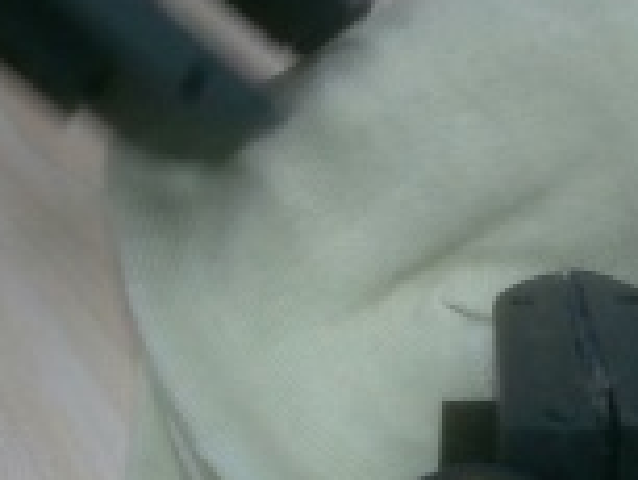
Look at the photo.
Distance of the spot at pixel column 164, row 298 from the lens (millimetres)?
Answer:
It's 129 millimetres away.
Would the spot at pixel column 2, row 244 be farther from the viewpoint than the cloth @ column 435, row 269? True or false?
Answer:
true
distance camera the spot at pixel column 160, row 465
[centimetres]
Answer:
Roughly 11.8 centimetres.
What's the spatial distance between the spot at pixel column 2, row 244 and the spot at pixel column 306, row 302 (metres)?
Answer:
approx 0.060 metres
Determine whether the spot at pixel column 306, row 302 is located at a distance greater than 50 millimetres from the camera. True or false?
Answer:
true
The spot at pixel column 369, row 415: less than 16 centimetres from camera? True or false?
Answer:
true
